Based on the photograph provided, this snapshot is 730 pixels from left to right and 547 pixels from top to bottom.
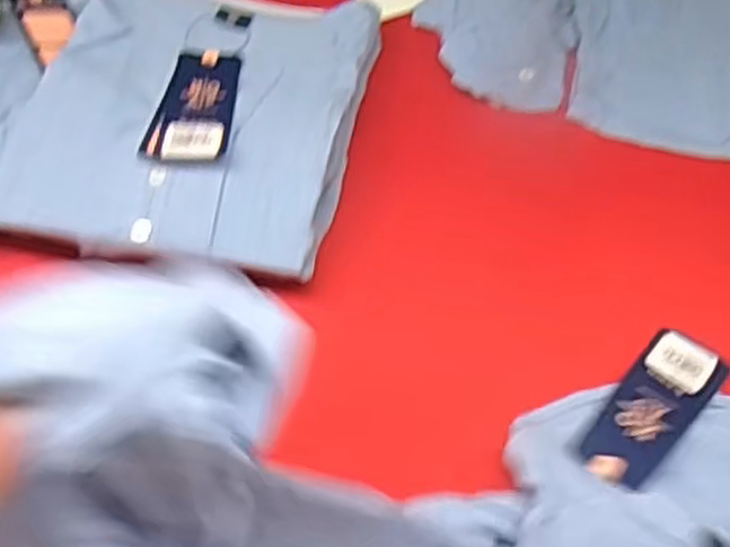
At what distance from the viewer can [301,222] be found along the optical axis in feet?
1.720

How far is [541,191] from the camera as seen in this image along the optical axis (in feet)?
1.971

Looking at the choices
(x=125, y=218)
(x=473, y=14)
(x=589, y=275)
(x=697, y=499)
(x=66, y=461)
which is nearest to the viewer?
(x=66, y=461)

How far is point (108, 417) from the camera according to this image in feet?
0.823

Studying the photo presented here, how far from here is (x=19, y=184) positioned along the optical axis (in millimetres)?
549

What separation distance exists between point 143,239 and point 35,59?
0.643 feet

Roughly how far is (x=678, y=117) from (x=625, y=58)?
0.231 feet

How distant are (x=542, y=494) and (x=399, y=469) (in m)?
0.134

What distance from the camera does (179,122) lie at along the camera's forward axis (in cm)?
55.1

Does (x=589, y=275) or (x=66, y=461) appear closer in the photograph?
(x=66, y=461)

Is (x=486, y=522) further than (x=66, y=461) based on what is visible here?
Yes

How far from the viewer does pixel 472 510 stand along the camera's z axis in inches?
17.50

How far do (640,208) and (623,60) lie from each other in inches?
5.35

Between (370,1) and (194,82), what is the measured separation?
170 millimetres

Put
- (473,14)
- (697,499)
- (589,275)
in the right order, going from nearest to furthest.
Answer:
(697,499) < (589,275) < (473,14)

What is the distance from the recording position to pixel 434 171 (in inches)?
23.69

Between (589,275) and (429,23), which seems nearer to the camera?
(589,275)

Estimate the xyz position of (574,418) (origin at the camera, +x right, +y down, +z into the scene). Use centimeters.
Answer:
(11.9, 8.3, 47.3)

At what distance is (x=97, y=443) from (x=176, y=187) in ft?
0.980

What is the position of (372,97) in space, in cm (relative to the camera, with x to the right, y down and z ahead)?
(0.6, -13.4, 63.0)

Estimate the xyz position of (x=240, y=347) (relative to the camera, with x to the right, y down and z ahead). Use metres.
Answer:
(-0.039, 0.023, 0.270)

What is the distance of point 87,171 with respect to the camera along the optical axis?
54.6cm

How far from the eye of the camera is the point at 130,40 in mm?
610
